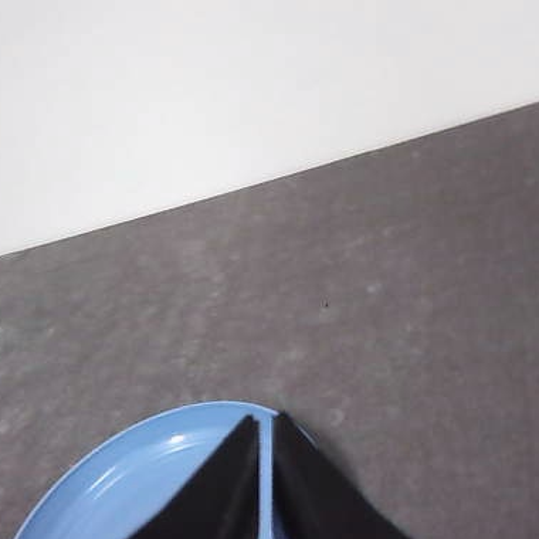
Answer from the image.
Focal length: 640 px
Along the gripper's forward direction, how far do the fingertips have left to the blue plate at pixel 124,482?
approx. 24 cm
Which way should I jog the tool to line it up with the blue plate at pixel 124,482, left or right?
left
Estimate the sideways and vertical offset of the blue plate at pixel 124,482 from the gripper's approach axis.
9 cm left, then 20 cm down
